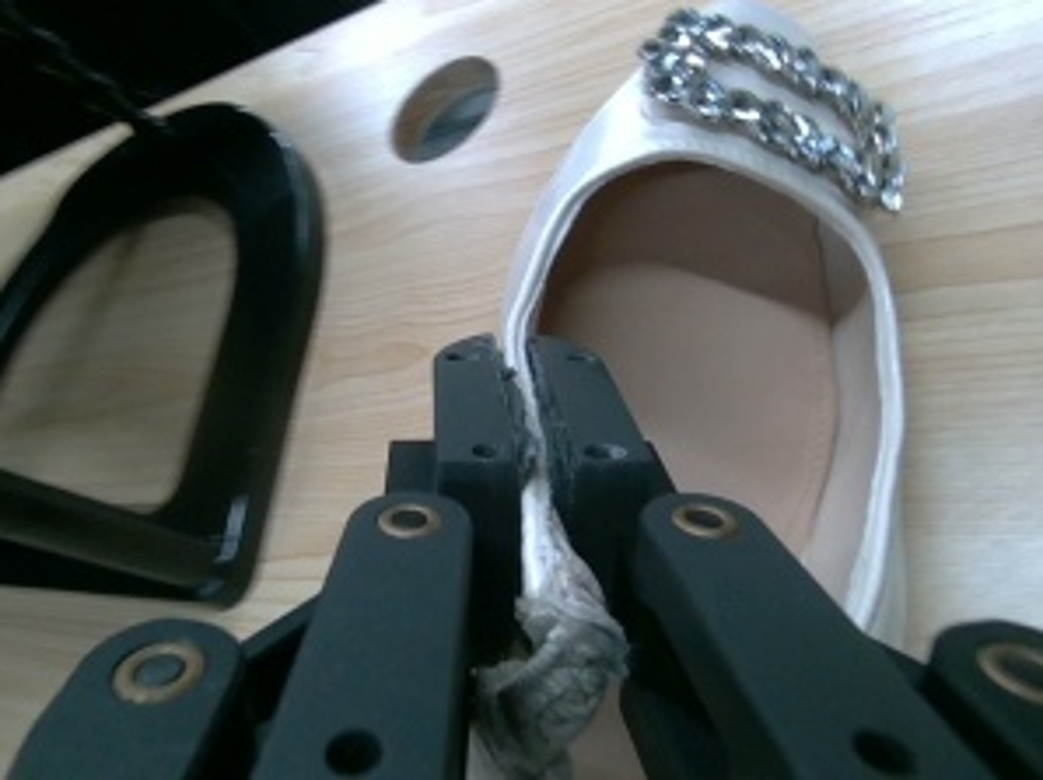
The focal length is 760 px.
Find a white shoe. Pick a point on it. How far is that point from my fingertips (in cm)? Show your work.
Where the fingertips would meet: pixel (509, 404), depth ≈ 11.2 cm
White shoe: pixel (701, 264), depth ≈ 16.7 cm
Forward = object depth − fingertip depth = 16.7 − 11.2 = 5.5 cm
Right of the fingertips ≈ 4.7 cm
Down from the fingertips ≈ -2.8 cm
Total distance = √(forward² + right² + down²) = √(5.5² + 4.7² + (-2.8)²) = 7.8 cm
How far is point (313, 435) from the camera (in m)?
0.256
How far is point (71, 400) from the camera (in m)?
0.358
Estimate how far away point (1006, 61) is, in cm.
17.9
